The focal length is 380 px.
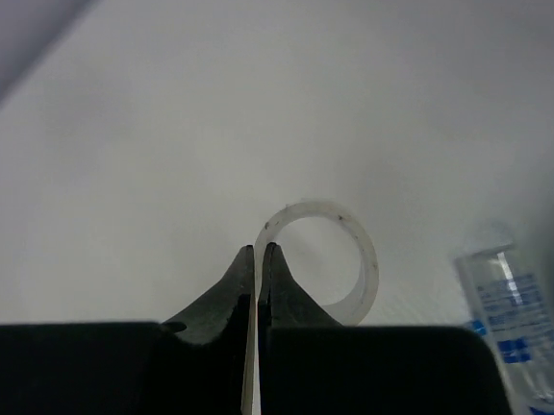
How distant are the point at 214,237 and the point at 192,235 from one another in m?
0.018

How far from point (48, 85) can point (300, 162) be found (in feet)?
0.839

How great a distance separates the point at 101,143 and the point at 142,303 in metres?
0.141

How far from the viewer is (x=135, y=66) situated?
32.8 cm

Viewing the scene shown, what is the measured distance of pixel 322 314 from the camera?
0.082m

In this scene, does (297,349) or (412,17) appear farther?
(412,17)

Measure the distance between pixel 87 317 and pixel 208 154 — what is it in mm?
158

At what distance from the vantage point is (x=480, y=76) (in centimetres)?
25.3

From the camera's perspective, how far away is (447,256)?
238 mm

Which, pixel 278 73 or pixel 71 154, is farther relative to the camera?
pixel 71 154

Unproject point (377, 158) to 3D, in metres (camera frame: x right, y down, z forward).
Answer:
(0.069, -0.034, 0.261)

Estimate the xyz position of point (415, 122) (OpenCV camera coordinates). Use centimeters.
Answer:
(9.5, -5.8, 25.8)

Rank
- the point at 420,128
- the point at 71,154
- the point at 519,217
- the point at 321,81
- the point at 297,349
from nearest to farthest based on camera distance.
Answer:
1. the point at 297,349
2. the point at 519,217
3. the point at 420,128
4. the point at 321,81
5. the point at 71,154

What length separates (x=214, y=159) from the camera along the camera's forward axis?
29.2cm

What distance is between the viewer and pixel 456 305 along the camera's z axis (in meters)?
0.232

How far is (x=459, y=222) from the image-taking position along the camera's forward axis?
240 millimetres

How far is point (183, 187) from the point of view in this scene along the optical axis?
294mm

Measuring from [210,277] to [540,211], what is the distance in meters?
0.219

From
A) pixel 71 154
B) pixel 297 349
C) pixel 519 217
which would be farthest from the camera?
pixel 71 154

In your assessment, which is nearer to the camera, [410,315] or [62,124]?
[410,315]

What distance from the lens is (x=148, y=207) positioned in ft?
0.980

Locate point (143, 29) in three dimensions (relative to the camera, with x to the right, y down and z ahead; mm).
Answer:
(-118, -159, 334)

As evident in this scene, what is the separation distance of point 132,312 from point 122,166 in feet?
0.386
